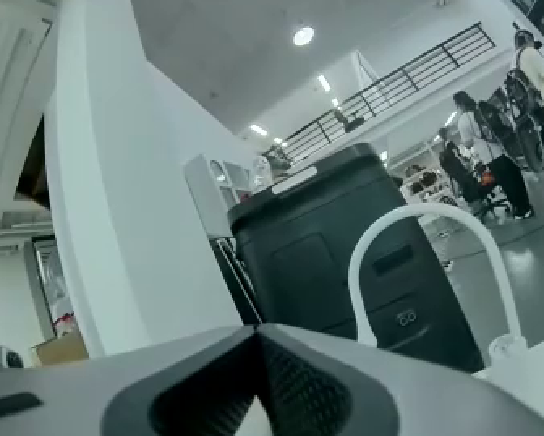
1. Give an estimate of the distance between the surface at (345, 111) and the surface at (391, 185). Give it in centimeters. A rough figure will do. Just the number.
577
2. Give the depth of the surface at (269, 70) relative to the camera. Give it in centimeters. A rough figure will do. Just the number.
537
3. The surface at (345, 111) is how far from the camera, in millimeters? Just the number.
5625
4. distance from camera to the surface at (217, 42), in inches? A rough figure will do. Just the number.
172
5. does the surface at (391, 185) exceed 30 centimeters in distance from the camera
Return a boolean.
True
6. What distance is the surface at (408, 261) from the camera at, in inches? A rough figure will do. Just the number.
24
